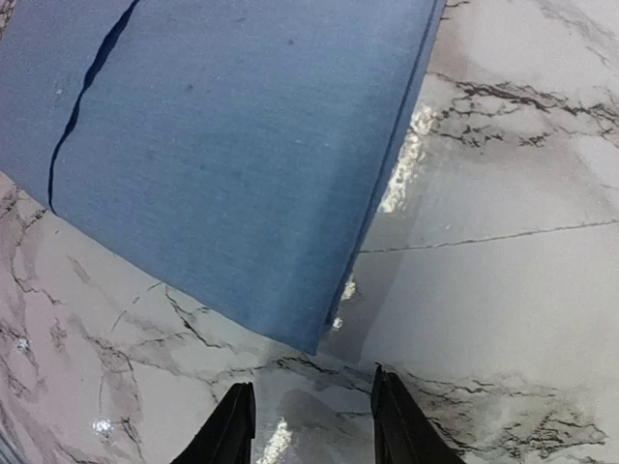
**Question:** Which object, point (97, 405) or point (382, 428), has more distance to the camera?
Options: point (382, 428) | point (97, 405)
**Answer:** point (97, 405)

**Question:** the depth at point (267, 113)?
Options: 0.022 meters | 0.093 meters | 0.046 meters | 0.189 meters
**Answer:** 0.093 meters

**Question:** What's the z-distance of point (520, 193) from the camera?
Options: 0.089 meters | 0.189 meters
**Answer:** 0.089 meters

**Question:** What's the camera's distance to point (409, 256)?
Options: 0.042 meters | 0.064 meters | 0.097 meters
**Answer:** 0.097 meters

